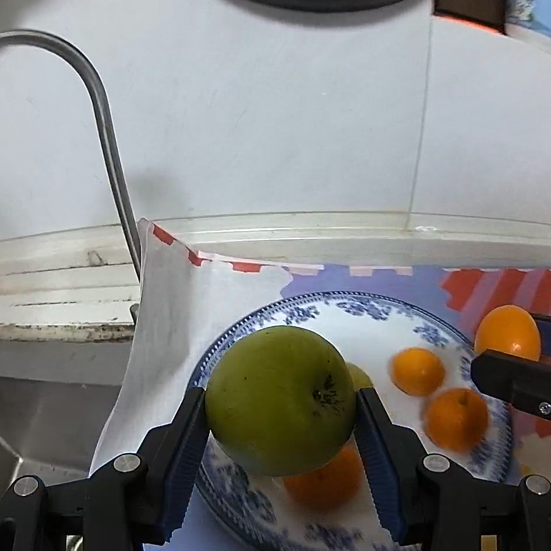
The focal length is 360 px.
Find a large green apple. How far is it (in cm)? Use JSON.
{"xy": [278, 401], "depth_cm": 9.4}
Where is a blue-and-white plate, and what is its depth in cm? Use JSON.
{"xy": [325, 310], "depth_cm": 28.9}
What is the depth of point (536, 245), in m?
0.31
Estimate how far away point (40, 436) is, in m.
0.23
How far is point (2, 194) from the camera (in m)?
0.28
